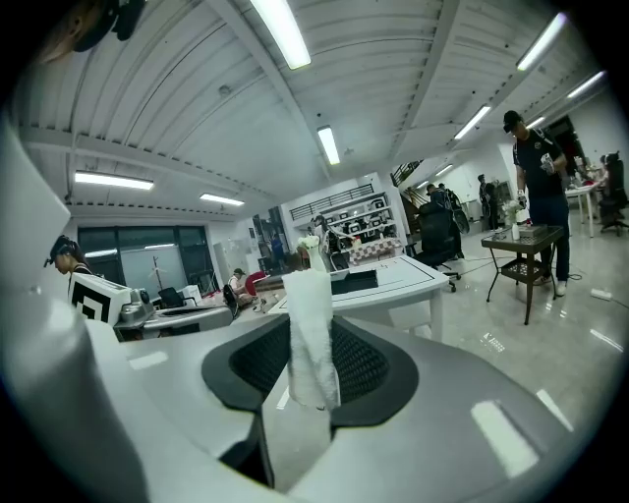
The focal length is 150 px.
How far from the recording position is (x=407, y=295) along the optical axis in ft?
1.596

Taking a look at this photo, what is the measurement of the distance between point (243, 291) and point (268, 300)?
637mm

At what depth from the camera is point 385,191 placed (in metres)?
3.715

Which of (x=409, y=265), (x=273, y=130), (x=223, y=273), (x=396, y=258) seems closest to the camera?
(x=409, y=265)

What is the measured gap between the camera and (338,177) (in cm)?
435.0

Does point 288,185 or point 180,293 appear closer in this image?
point 180,293

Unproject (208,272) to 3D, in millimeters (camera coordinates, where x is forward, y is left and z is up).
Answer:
(4170, 3339, -844)

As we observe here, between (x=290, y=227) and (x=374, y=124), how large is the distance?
159.74 inches

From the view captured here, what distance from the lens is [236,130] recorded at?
1680 mm

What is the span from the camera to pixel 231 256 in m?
4.379

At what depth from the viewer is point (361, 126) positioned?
226.0cm

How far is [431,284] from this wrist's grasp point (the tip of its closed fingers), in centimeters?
58.5

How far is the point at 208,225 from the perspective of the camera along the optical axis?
4.240 meters

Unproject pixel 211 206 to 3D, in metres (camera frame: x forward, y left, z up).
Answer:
(3.879, 3.029, 1.190)

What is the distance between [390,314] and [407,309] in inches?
3.61

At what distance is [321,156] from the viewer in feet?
9.059

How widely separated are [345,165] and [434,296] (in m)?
4.199

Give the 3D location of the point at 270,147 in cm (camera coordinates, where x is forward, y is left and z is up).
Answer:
(235.1, 76.1, 178.8)

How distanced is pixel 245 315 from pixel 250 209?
3474mm

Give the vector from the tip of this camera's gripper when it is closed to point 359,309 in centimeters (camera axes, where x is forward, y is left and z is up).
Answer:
(45.1, -19.4, -20.4)

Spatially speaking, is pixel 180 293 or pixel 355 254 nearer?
pixel 355 254

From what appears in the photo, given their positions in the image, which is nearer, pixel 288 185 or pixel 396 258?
pixel 396 258

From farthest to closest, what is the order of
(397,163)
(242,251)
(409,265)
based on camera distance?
(242,251) → (397,163) → (409,265)

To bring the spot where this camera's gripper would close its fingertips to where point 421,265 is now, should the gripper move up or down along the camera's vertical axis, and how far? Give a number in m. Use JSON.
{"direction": "down", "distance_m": 0.049}

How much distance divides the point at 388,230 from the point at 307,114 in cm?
346.3

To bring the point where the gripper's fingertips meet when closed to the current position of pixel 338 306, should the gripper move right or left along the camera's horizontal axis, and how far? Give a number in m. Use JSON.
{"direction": "right", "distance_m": 0.110}

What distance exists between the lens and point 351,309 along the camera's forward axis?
1.851 feet
